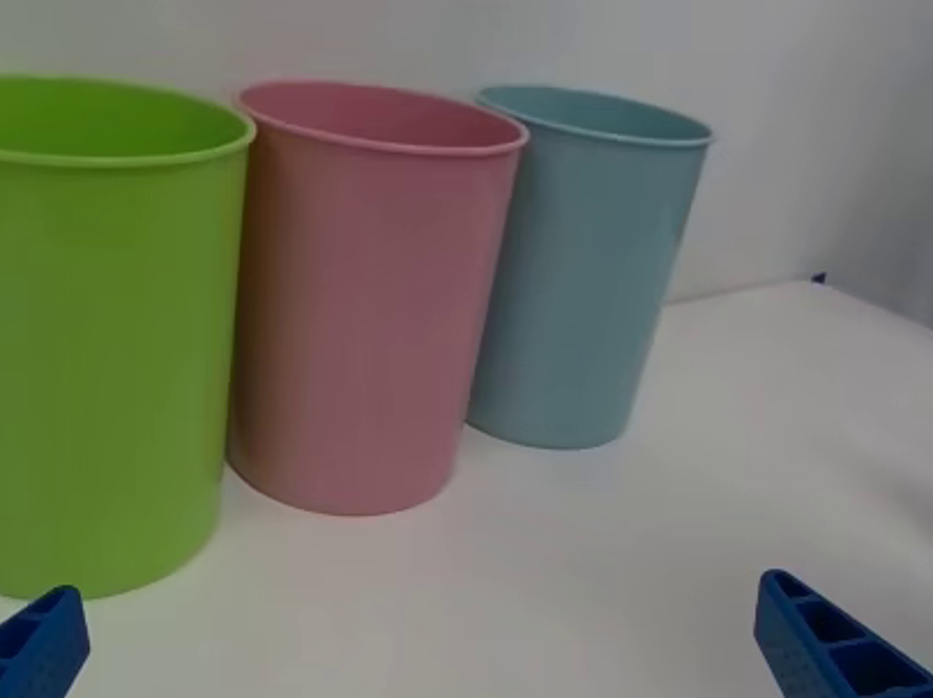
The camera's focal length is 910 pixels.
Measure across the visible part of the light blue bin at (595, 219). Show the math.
Physical size: about 26.4 cm
Edges: (568, 448), (597, 95)
Size in the image = sqrt((597 - 568)^2 + (448 - 95)^2) = 354 px
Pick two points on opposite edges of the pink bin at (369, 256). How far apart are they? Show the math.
Physical size: about 26.7 cm
Edges: (371, 511), (384, 87)
Size in the image = sqrt((384 - 371)^2 + (511 - 87)^2) = 424 px
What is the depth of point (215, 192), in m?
0.399
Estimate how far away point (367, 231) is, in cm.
46.0
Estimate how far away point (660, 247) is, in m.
0.597
